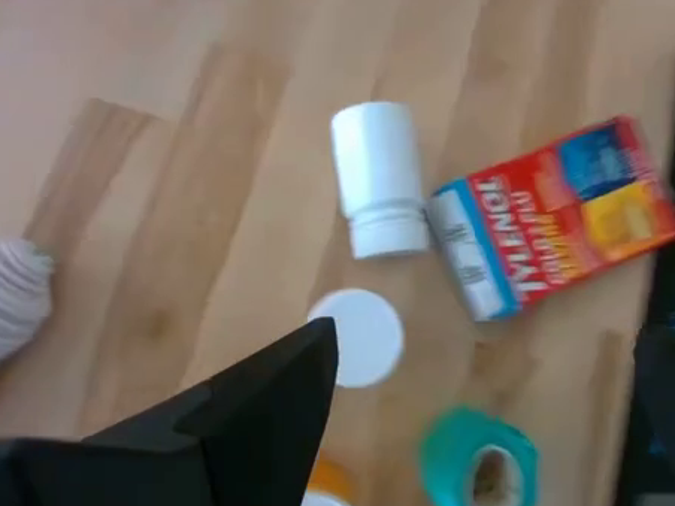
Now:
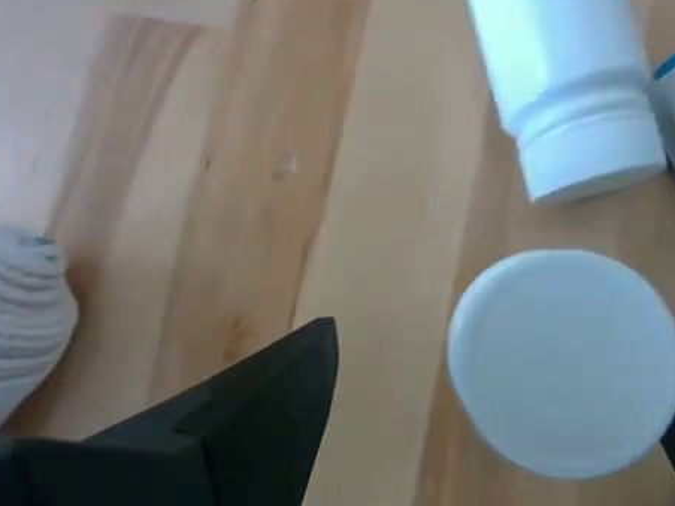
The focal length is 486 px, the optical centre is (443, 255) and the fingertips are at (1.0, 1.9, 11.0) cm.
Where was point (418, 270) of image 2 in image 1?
[287, 290]
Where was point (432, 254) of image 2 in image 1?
[296, 282]
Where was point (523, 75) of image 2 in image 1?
[358, 192]
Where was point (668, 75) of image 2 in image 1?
[438, 197]
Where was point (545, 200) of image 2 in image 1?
[365, 259]
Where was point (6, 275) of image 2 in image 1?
[23, 273]
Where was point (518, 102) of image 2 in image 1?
[355, 206]
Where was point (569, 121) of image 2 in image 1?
[381, 221]
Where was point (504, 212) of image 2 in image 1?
[341, 262]
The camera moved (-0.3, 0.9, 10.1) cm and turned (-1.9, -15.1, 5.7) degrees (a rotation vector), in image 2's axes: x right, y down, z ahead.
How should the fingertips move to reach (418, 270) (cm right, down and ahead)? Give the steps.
Match in image 1: (287, 290)
Lens distortion: small, but the parallax is too slight for a reliable depth
Estimated depth ≈ 13.8 cm
Right of the camera = (x - centre x) × depth / focal length = (418 - 443) × 13.8 / 486 = -0.7 cm
Down from the camera = (y - centre y) × depth / focal length = (270 - 255) × 13.8 / 486 = 0.4 cm
From the fingertips = (right, down, depth) - fingertips = (-0.7, 0.4, 13.8) - (1.0, 1.9, 11.0) = (-1.7, -1.5, 2.8) cm
Would closing now pinch that exact spot? no
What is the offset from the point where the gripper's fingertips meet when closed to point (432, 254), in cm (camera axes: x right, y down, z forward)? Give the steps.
Match in image 1: (296, 282)
Lens distortion: small
With the camera's turn undone = (296, 282) rotated by (1.9, 15.1, -5.7) degrees = (431, 273)
Disparity in y = 273 - 254 = 19 px
Pixels from centre = 273 - 255 = 18 px
Depth = (focal length × move down - pixels from centre × move ahead) / disparity = (486 × 0.9 - 18 × 10.1) / 19 = (437.4 - 181.8) / 19 = 255.6 / 19 = 13.5 cm
Right of the camera = (x - centre x) × depth / focal length = (432 - 443) × 13.5 / 486 = -0.3 cm
Down from the camera = (y - centre y) × depth / focal length = (254 - 255) × 13.5 / 486 = 0.0 cm
From the fingertips = (right, down, depth) - fingertips = (-0.3, 0.0, 13.5) - (1.0, 1.9, 11.0) = (-1.3, -1.9, 2.5) cm
Would closing now pinch that exact spot? no
